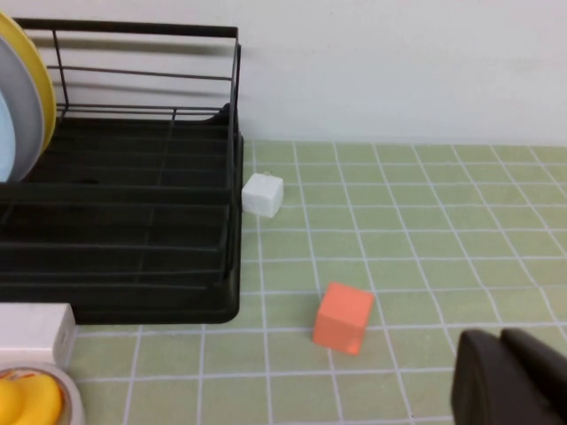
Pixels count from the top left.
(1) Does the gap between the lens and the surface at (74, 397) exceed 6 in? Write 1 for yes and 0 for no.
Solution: 1
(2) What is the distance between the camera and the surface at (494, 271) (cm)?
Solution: roughly 51.2 cm
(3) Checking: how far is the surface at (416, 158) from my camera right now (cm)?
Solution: roughly 66.0 cm
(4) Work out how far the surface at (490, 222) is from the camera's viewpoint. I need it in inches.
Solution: roughly 22.5 in
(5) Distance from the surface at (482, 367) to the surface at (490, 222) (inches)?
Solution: roughly 20.0 in
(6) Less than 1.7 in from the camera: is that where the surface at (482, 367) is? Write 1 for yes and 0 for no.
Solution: 0
